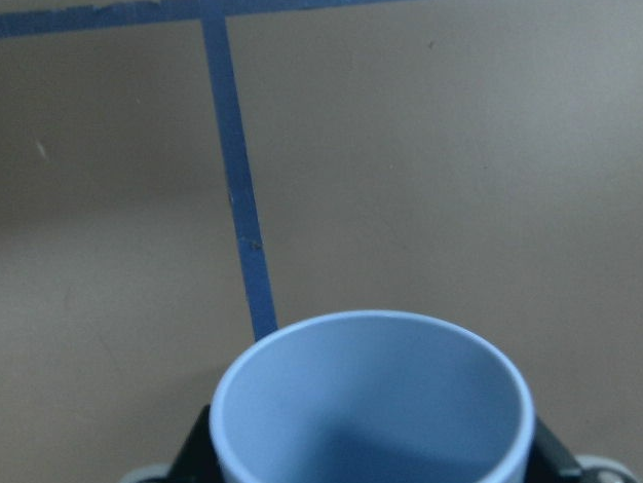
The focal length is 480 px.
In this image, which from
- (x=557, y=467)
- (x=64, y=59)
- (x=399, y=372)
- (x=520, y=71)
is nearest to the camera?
(x=557, y=467)

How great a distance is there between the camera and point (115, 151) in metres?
0.195

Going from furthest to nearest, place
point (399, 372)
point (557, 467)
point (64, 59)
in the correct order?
point (64, 59)
point (399, 372)
point (557, 467)

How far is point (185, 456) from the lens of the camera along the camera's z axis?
116mm

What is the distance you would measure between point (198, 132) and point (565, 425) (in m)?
0.205

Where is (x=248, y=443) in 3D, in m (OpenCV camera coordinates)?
(-0.023, 0.062, 0.147)

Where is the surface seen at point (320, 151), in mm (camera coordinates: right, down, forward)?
(0, -39, 206)

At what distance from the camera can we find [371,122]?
0.209 metres

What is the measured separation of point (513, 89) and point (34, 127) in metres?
0.206

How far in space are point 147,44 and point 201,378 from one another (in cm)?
14.0

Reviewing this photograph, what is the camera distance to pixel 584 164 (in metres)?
0.220

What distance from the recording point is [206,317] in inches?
7.68

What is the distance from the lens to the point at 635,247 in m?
0.220

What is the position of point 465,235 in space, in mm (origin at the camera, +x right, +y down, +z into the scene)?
(64, -2, 211)

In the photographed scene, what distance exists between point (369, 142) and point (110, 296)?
0.411 feet

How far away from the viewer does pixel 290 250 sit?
0.660 feet

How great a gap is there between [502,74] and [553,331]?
119 millimetres

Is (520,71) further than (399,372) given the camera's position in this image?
Yes

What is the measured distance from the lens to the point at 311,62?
0.208 metres

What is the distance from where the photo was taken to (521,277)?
0.213 meters

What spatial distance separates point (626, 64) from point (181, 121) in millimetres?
209

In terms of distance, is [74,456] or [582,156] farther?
[582,156]

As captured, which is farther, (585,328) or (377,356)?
(585,328)
